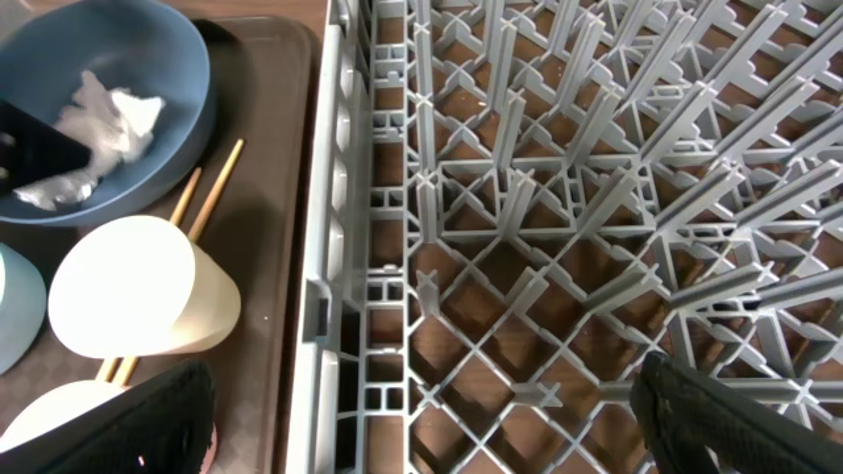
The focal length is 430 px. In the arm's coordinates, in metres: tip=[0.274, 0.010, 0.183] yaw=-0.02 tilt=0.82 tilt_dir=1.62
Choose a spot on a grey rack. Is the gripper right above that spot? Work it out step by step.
Grey rack: at (528, 198)
Going straight down, the gripper lands at: (438, 404)
Error right in the image ≈ 0.053 m
Error up in the image ≈ 0.107 m
Image right, in the arm's axes = (cos(yaw), sin(yaw)) = (cos(-0.02), sin(-0.02)) = (1.000, -0.020)
Image up, in the arm's axes = (-sin(yaw), cos(yaw)) = (0.020, 1.000)
Move = error right × image right + error up × image up = 0.053 × (1.000, -0.020) + 0.107 × (0.020, 1.000) = (0.055, 0.106) m
Target = tip + move = (0.274, 0.010) + (0.055, 0.106) = (0.329, 0.116) m
Length of the move = √(0.055² + 0.106²) = 0.119 m
Lined up (within 0.02 m)? 0.119 ≥ 0.02, so no
